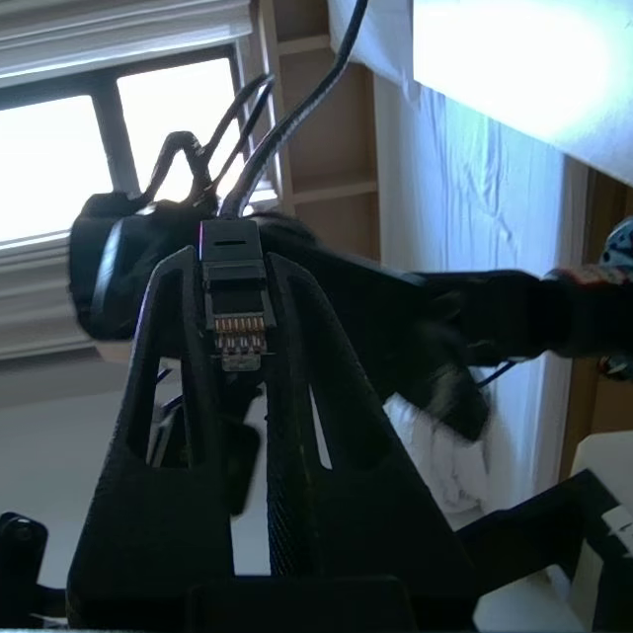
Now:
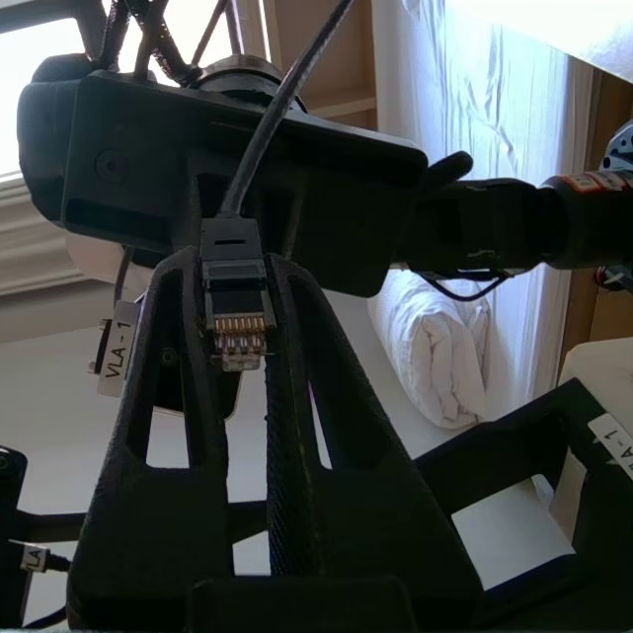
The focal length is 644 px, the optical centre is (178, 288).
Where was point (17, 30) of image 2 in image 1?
[34, 104]
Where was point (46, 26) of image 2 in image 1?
[63, 101]
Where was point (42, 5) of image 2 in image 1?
[61, 82]
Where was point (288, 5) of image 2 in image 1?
[295, 91]
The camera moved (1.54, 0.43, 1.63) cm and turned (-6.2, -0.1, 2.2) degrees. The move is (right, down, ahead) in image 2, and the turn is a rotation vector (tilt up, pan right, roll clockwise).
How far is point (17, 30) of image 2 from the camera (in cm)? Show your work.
Match in image 1: (34, 104)
Lens distortion: small
Without the rotation = (34, 104) rotated by (6.2, 0.1, -2.2) degrees = (21, 32)
Parallax in x = 21 − 17 = 4 px, too small to triangulate
Depth by eye ≈ 255.8 cm
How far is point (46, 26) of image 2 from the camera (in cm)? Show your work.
Match in image 1: (63, 101)
Lens distortion: small
Without the rotation = (63, 101) rotated by (6.2, 0.1, -2.2) degrees = (51, 28)
Parallax in x = 51 − 46 = 5 px, too small to triangulate
Depth by eye ≈ 254.7 cm
